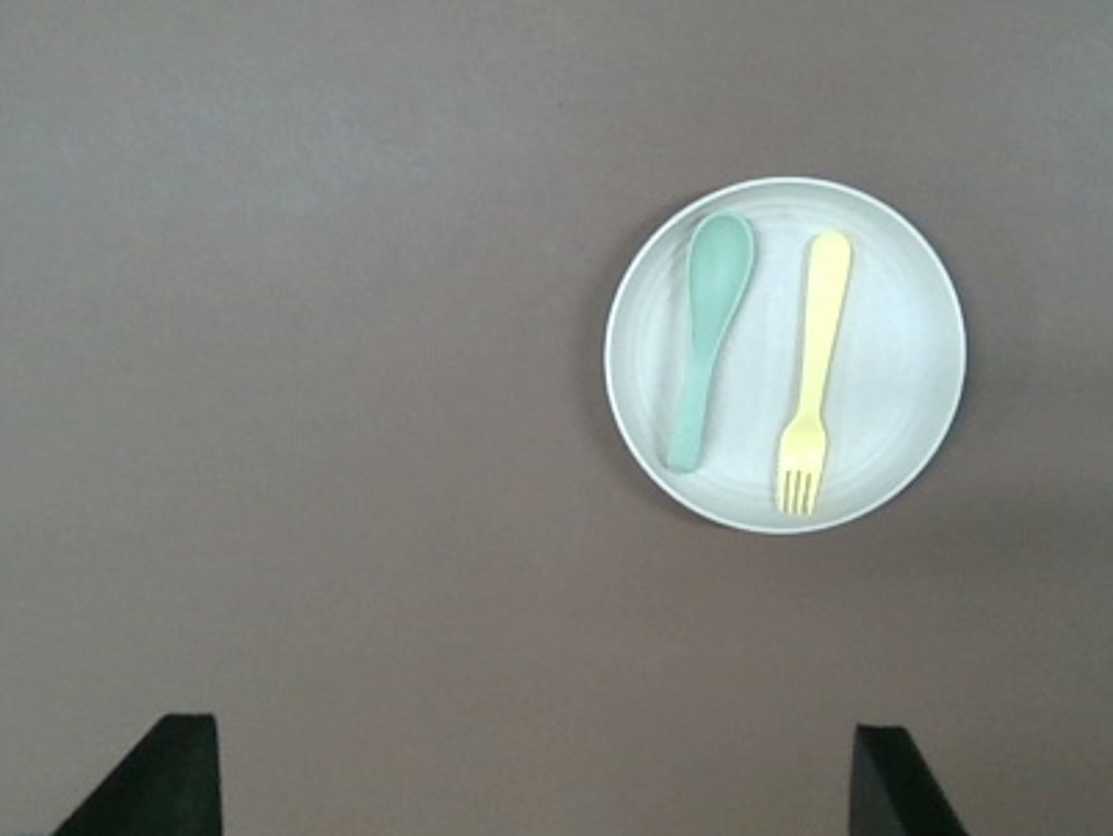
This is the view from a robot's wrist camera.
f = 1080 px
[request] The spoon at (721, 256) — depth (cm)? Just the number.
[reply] 60.1
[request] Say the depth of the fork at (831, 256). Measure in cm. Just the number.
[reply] 60.3
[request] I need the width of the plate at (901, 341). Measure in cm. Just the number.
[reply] 20.3
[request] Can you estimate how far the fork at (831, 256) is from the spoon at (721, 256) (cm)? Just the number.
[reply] 6.2
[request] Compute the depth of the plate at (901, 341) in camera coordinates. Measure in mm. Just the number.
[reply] 612
